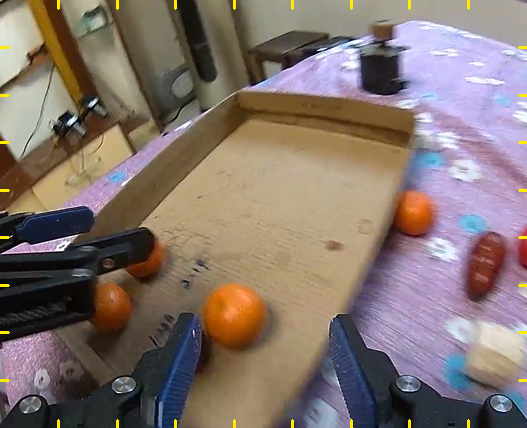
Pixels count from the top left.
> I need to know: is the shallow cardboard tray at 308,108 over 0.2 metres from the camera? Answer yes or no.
Yes.
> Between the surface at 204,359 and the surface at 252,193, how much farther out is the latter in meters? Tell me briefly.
0.098 metres more distance.
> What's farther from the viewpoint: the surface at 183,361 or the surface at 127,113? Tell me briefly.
I'd go with the surface at 127,113.
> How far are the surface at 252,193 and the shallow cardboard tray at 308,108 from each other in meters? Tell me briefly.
About 0.115 metres, straight-line.
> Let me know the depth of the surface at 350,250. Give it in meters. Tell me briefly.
Depth: 0.223 metres.
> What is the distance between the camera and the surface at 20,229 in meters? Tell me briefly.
Around 0.166 metres.
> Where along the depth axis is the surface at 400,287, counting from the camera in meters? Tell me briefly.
0.197 metres.
